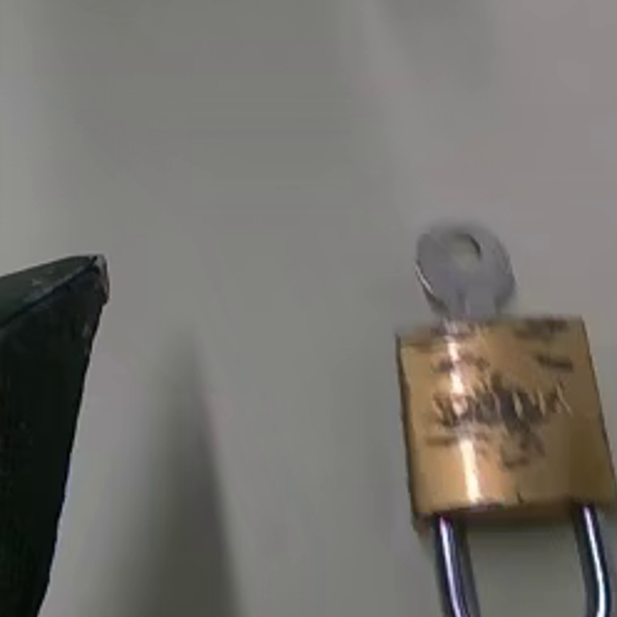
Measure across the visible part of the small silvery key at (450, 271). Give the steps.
Physical size ≈ 1.3 cm
Endpoints: (416, 271), (511, 271)
Size in the image = 511 − 416 = 95 px
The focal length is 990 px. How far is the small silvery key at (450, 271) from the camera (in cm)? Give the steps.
Distance from the camera = focal length × physical size / size in the image = 990 × 1.3 / 95 = 13.5 cm
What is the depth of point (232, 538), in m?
0.122
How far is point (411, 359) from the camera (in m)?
0.124
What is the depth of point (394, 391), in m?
0.131
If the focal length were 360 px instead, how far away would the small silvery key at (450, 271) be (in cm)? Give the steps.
Distance from the camera = focal length × physical size / size in the image = 360 × 1.3 / 95 = 4.9 cm
